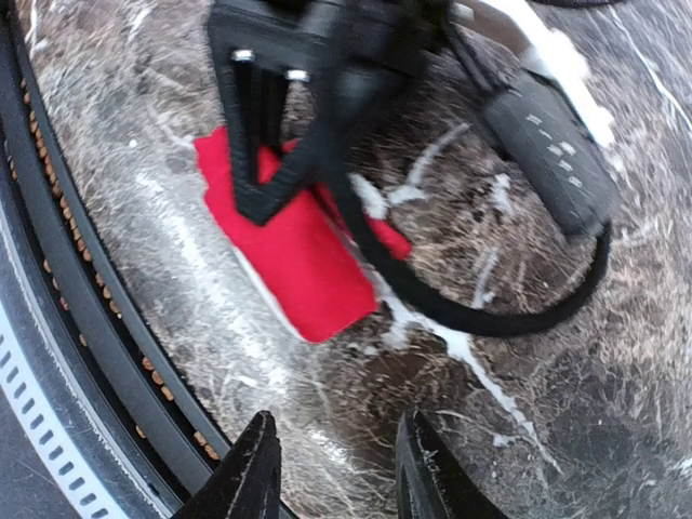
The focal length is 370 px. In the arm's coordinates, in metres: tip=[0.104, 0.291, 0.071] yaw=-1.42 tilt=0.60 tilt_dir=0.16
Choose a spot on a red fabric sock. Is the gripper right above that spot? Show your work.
Red fabric sock: pixel (320, 287)
Where the gripper would land: (339, 399)
Gap right in the picture ≈ -0.006 m
Gap up in the picture ≈ 0.047 m
Picture right, in the arm's axes = (cos(yaw), sin(yaw)) = (cos(-1.42), sin(-1.42)) = (0.150, -0.989)
Picture up, in the arm's axes = (-sin(yaw), cos(yaw)) = (0.989, 0.150)
Move = gap right × picture right + gap up × picture up = -0.006 × (0.150, -0.989) + 0.047 × (0.989, 0.150) = (0.046, 0.013) m
New position = tip + move = (0.104, 0.291) + (0.046, 0.013) = (0.150, 0.304) m
Length of the move = √(0.046² + 0.013²) = 0.048 m
Lined up (within 0.02 m)? 0.048 ≥ 0.02, so no
